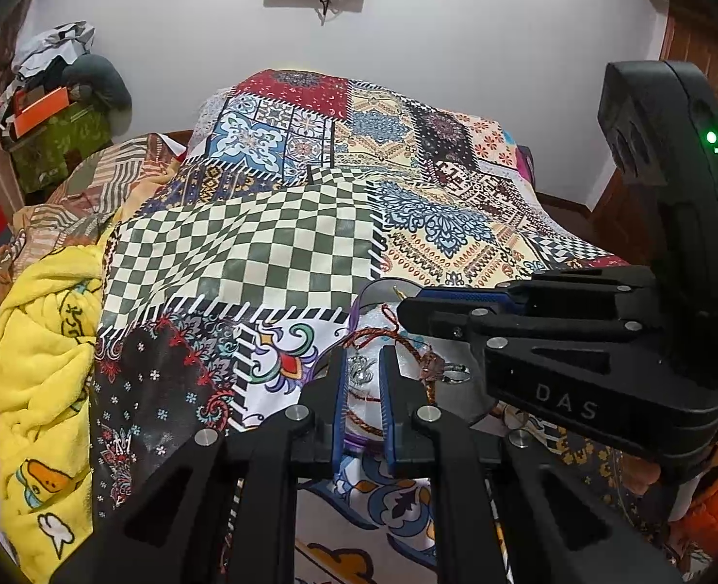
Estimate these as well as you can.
Roughly how far is the white wall at (462, 41) from the silver charm at (360, 372) in the actual scene?
58.4 inches
Tell me the distance between the camera and the patchwork bedspread at (287, 239).
7.8 inches
Work out how far the spot at pixel (395, 189) is from the spot at pixel (217, 154).
10.6 inches
Does the white wall at (462, 41) or the silver charm at (360, 372) sit farther from the camera?
the white wall
